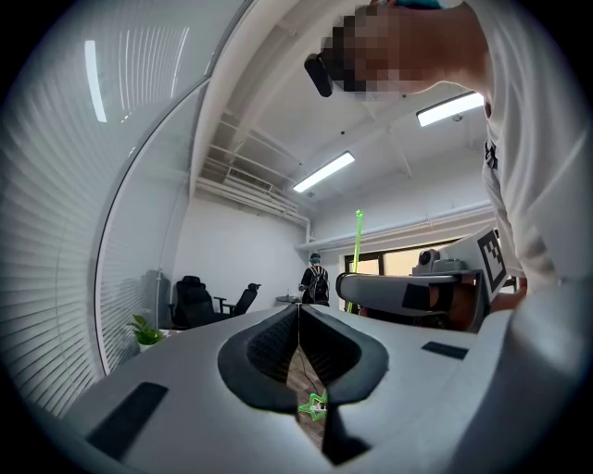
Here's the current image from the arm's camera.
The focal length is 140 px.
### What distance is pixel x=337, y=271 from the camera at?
Approx. 329.0 cm

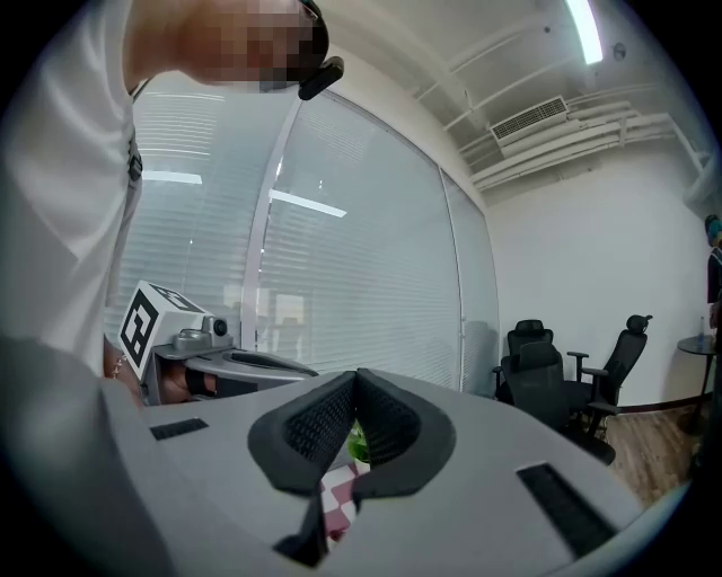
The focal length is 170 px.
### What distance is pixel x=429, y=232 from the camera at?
Approx. 85.7 cm

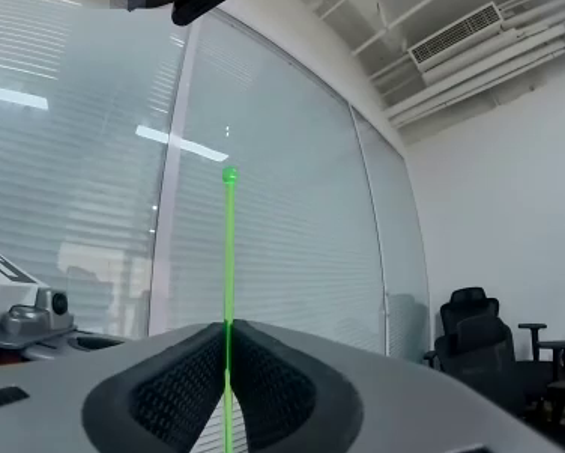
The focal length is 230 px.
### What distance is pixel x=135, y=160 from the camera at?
Approx. 40.3 cm

